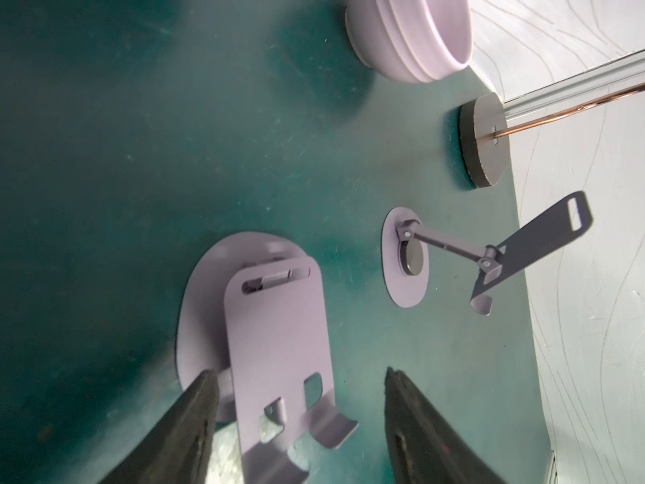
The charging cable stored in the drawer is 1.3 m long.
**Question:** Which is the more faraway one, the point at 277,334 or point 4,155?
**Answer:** the point at 277,334

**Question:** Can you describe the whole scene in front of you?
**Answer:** I'm looking at a dark green surface with two lilac-grey metal stands on it, each with a round base and a hinged plate with cut-outs. Beyond them are a pale pinkish pot and a dark round base with a thin copper-coloured rod, next to a white surface with faint wavy lines. Two dark gripper fingers show at the bottom of the view.

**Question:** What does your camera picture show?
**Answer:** It shows two lilac-grey metal stands, a pale pink pot and a copper-coloured rod on a round base, all on a dark green surface.

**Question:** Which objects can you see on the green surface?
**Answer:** Two lilac-grey stands, a pale pink pot, a round base with a copper rod

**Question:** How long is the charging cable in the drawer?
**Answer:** 1.3 m

